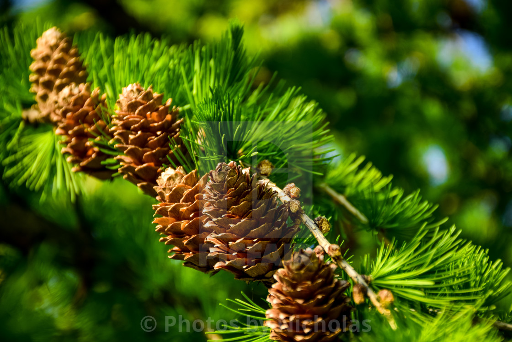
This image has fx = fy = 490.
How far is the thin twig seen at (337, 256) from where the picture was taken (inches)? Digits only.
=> 4.6
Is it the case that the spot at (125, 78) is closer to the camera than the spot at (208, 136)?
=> no
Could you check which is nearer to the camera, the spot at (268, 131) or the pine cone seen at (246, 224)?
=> pine cone seen at (246, 224)
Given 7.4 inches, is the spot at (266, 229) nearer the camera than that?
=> yes
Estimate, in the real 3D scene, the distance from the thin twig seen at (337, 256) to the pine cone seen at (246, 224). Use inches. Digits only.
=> 0.9
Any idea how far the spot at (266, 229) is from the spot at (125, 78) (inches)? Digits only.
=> 2.8
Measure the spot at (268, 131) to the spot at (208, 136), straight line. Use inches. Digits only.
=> 0.8
